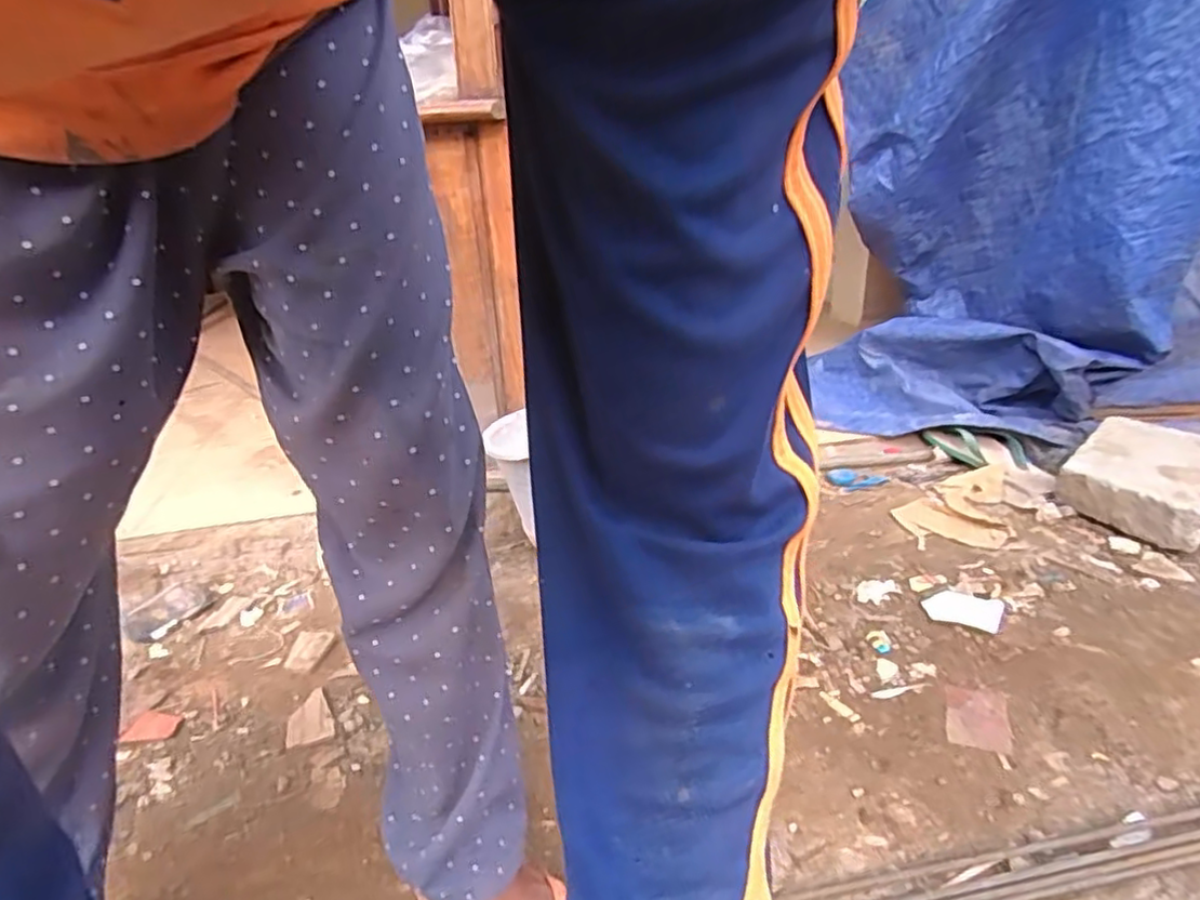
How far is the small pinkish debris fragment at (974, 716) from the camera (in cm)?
83.5
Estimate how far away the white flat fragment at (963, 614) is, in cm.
98.4
